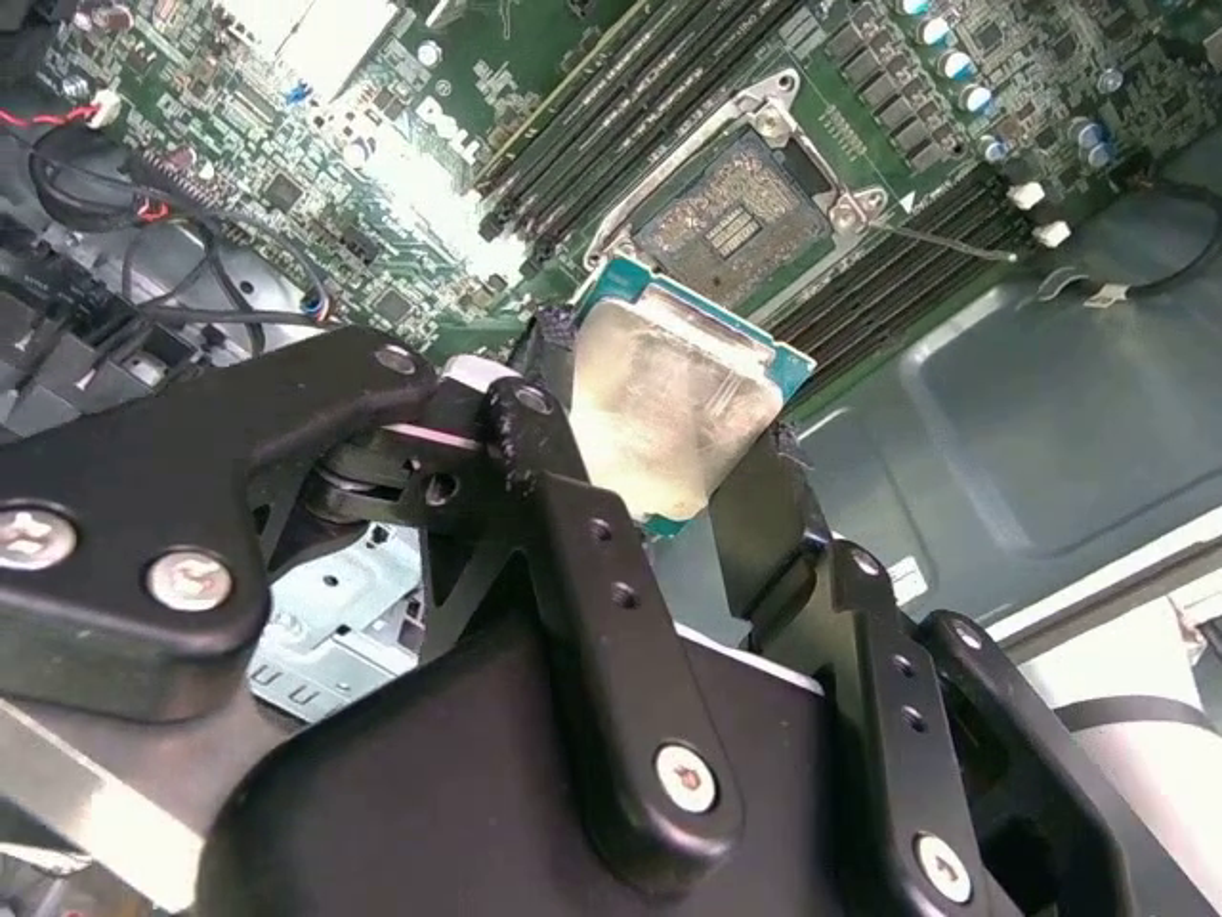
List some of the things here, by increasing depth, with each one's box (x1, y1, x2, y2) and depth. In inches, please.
1. black RAM slot: [517, 0, 752, 218], 10.2 in
2. black RAM slot: [477, 0, 706, 197], 10.3 in
3. black RAM slot: [527, 0, 802, 267], 10.6 in
4. black cable: [29, 122, 139, 233], 10.8 in
5. black cable: [1039, 180, 1222, 304], 11.0 in
6. green motherboard: [42, 0, 1222, 357], 11.1 in
7. red wire: [137, 201, 170, 222], 11.2 in
8. metal CPU socket: [634, 132, 832, 308], 11.3 in
9. black cable: [141, 306, 336, 329], 11.5 in
10. black RAM slot: [773, 166, 1031, 392], 12.2 in
11. black cable: [206, 248, 267, 357], 12.2 in

